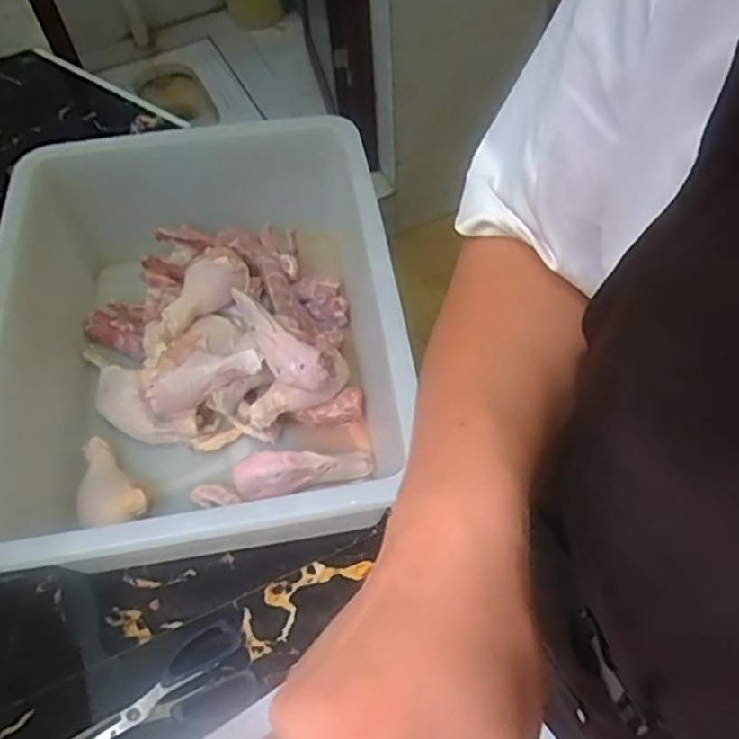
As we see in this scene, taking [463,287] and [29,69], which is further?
[29,69]

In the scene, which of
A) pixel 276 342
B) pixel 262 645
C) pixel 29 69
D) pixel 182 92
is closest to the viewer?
pixel 262 645

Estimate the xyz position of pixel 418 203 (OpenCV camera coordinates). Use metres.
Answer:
(0.118, -0.396, 1.673)

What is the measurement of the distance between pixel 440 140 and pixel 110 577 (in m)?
1.18

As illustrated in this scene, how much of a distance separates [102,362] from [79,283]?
0.12 meters

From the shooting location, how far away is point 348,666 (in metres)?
0.20

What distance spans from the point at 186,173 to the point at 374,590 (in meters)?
0.69

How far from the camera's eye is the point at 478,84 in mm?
1467

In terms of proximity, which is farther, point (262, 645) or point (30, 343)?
point (30, 343)

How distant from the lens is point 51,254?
75.8 centimetres

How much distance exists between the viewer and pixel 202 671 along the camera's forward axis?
1.931 feet

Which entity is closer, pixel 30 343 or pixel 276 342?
pixel 276 342

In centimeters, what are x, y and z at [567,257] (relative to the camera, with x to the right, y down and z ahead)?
(9.3, -5.2, 32.3)

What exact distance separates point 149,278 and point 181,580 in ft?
1.09

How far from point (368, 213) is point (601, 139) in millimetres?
387

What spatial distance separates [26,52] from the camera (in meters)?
1.14

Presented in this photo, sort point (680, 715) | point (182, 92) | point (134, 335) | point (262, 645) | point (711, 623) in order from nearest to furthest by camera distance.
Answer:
point (711, 623) < point (680, 715) < point (262, 645) < point (134, 335) < point (182, 92)

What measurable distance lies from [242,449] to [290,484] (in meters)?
0.08

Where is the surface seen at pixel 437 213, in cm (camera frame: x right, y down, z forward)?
(16.7, -38.1, 170.8)

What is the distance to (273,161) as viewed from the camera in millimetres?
790

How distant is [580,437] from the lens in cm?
29.0

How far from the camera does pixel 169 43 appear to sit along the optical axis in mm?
1947

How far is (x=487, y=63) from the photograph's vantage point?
143.9 centimetres
